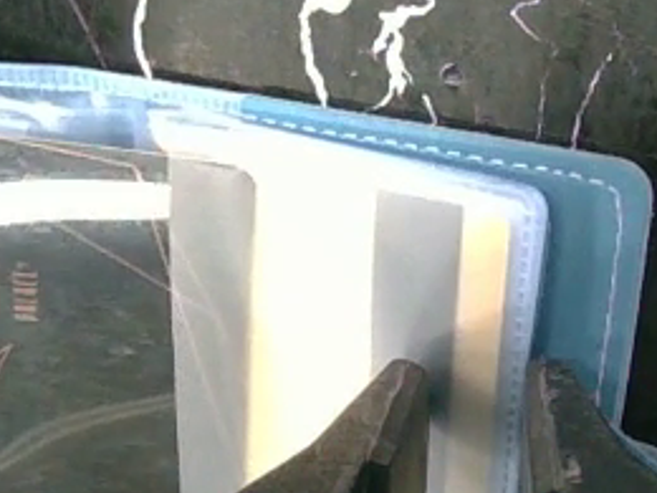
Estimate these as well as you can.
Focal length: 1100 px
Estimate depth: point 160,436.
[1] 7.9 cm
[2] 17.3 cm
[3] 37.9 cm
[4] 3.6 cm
[2] 17.3 cm
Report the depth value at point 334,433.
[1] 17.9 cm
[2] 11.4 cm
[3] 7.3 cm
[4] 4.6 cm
[2] 11.4 cm
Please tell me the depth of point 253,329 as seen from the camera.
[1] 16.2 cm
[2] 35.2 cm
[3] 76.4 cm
[1] 16.2 cm
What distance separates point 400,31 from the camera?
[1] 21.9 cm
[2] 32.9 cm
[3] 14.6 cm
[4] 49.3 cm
[3] 14.6 cm
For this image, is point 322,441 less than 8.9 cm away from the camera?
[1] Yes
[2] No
[2] No
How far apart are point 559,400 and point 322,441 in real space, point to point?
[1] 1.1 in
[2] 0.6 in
[1] 1.1 in
